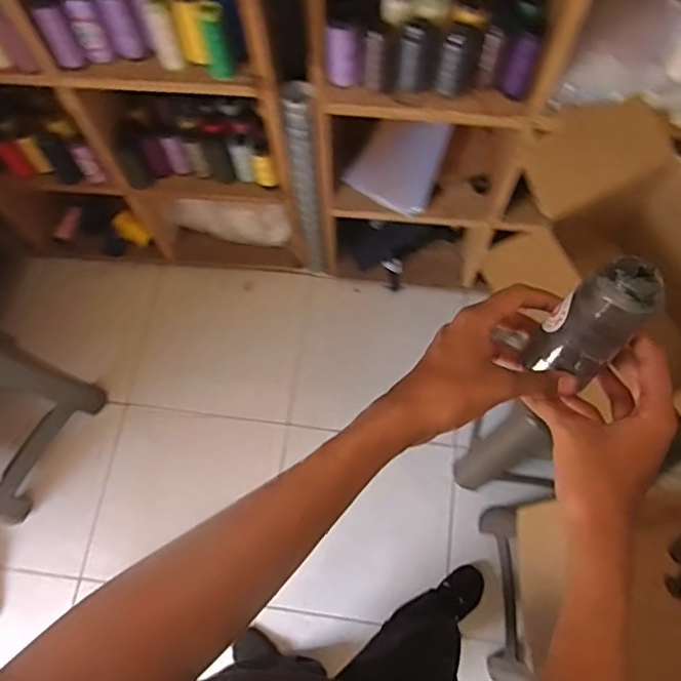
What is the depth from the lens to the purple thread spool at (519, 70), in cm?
88.6
